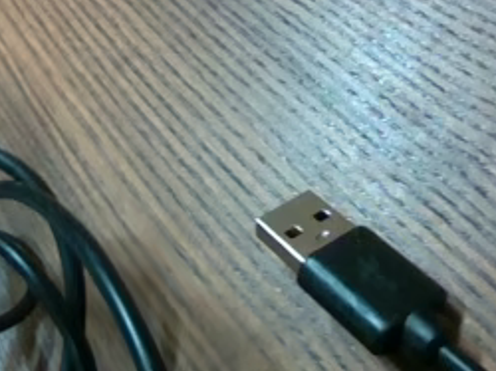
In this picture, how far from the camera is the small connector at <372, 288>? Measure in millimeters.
approximately 99 millimeters
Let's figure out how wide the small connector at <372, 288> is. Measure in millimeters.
approximately 14 millimeters
